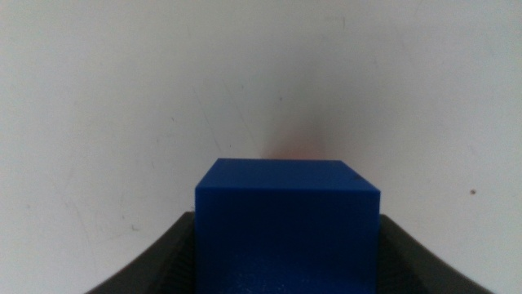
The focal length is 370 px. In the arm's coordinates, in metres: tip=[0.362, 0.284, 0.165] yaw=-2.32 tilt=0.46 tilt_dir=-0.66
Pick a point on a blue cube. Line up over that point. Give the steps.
Blue cube: pixel (287, 214)
Going straight down, the gripper lands at: (278, 248)
Error right in the picture: about 0.003 m
Error up in the picture: about 0.011 m
Picture right, in the arm's axes = (cos(yaw), sin(yaw)) = (cos(-2.32), sin(-2.32)) = (-0.681, -0.732)
Picture up, in the arm's axes = (-sin(yaw), cos(yaw)) = (0.732, -0.681)
Move = error right * picture right + error up * picture up = 0.003 * (-0.681, -0.732) + 0.011 * (0.732, -0.681) = (0.006, -0.010) m
New position = tip + move = (0.362, 0.284) + (0.006, -0.010) = (0.368, 0.274) m
Distance to move = sqrt(0.006^2 + (-0.010)^2) = 0.012 m
Lined up before moving (within 0.02 m)? 0.012 < 0.02, so yes
